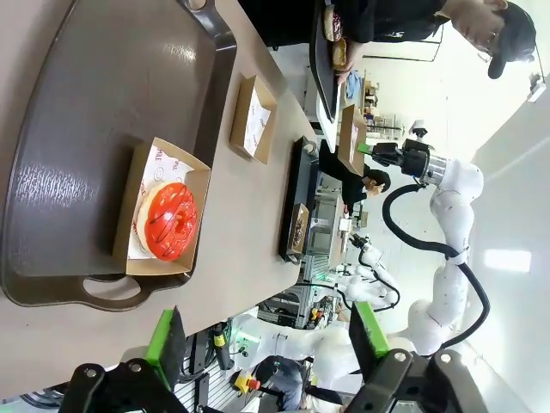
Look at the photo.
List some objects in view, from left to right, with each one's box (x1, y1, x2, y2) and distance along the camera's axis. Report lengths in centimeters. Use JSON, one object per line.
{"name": "black tray", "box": [1, 0, 236, 311], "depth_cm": 27.4}
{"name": "brown cardboard box", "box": [113, 138, 211, 275], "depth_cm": 41.2}
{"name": "red glazed donut", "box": [137, 182, 197, 261], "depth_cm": 33.7}
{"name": "brown cardboard box", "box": [230, 76, 277, 164], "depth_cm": 63.5}
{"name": "black tray", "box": [278, 138, 319, 265], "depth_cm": 103.8}
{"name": "brown cardboard box", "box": [288, 204, 309, 254], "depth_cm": 93.3}
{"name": "brown cardboard box", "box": [338, 105, 367, 176], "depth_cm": 65.9}

